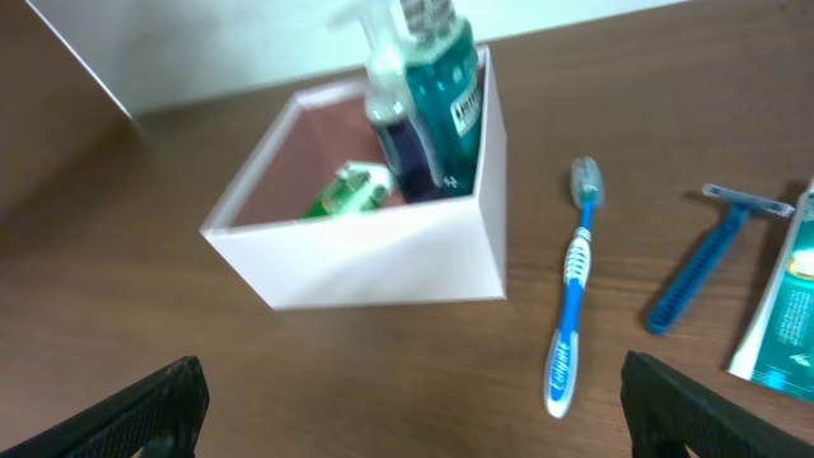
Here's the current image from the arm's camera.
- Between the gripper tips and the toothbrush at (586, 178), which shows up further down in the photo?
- The gripper tips.
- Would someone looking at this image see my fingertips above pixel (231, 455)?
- Yes.
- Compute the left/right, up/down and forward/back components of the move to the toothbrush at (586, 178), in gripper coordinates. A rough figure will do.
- 13 centimetres to the right, then 2 centimetres down, then 22 centimetres forward.
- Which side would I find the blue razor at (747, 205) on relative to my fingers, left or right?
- Right.
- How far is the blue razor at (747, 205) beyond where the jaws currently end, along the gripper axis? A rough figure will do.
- About 17 centimetres.
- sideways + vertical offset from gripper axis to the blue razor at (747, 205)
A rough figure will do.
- 21 centimetres to the right, then 2 centimetres down.
